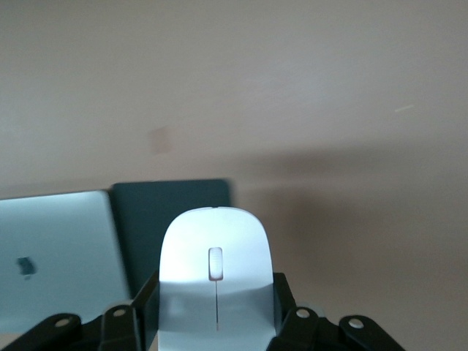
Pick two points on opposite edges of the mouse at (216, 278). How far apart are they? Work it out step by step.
Actual size ≈ 6.1 cm
Edges: (159, 278), (272, 278)
Size in the image = 272 - 159 = 113 px
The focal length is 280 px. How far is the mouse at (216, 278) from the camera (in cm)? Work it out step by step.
Distance from the camera = focal length × actual size / size in the image = 280 × 6.1 / 113 = 15.1 cm
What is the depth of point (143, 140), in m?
0.340
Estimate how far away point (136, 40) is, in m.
0.313
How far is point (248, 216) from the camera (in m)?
0.171
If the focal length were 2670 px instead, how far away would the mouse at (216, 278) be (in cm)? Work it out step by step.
Distance from the camera = focal length × actual size / size in the image = 2670 × 6.1 / 113 = 144.1 cm
